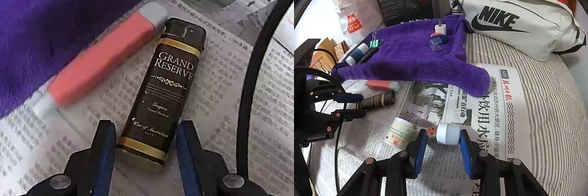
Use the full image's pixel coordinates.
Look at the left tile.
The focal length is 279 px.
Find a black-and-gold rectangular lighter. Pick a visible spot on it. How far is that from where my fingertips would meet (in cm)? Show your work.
Where the fingertips would meet: at (144, 131), depth: about 13.1 cm
Black-and-gold rectangular lighter: at (165, 89), depth: about 12.8 cm
Forward = object depth - fingertip depth = 12.8 - 13.1 = -0.3 cm
Right of the fingertips: about 1.0 cm
Down from the fingertips: about -2.0 cm
Total distance = sqrt(forward^2 + right^2 + down^2) = sqrt((-0.3)^2 + 1.0^2 + (-2.0)^2) = 2.3 cm
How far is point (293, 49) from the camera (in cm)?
14.3
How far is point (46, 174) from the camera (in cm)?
11.9
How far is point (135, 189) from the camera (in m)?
0.115
